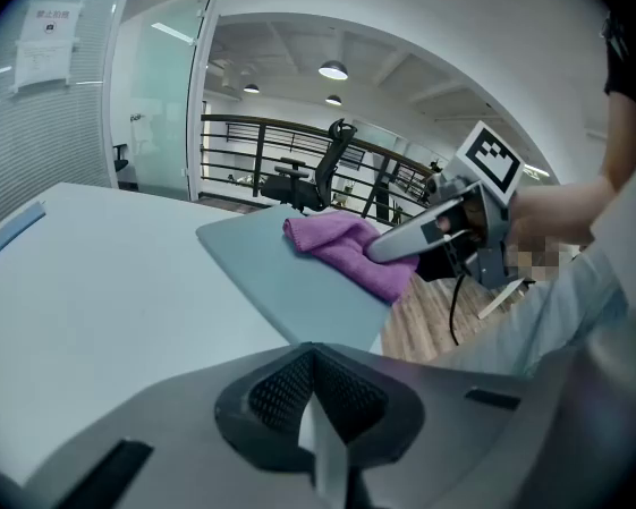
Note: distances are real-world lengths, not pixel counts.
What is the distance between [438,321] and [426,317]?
14.0 cm

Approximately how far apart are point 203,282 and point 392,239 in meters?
0.188

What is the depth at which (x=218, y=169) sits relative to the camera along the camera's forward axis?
1.945 metres

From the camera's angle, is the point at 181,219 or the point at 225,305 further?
the point at 181,219

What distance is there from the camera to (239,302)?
138 millimetres

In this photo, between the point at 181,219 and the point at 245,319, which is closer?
the point at 245,319

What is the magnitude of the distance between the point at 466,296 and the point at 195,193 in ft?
12.033

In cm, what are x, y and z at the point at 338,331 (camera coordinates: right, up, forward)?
(1.8, -6.6, 13.9)

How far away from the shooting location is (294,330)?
5.07 inches

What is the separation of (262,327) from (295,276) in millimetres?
61

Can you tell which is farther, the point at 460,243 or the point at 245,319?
the point at 460,243

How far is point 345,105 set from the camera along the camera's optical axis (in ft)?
13.483

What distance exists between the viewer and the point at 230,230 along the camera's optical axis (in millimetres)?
192

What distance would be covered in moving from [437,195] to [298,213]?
196 mm

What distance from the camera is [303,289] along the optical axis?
0.160m

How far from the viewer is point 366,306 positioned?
16.6 centimetres

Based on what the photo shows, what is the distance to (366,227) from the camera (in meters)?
0.186

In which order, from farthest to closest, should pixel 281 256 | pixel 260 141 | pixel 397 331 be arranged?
pixel 260 141 → pixel 397 331 → pixel 281 256

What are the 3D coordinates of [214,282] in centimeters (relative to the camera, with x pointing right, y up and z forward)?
(-9.8, -2.7, 14.5)

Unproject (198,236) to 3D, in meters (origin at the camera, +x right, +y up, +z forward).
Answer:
(-0.141, 0.022, 0.177)

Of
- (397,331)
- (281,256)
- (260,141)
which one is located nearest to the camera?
(281,256)

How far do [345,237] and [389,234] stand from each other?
48mm

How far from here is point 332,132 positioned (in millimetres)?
1220
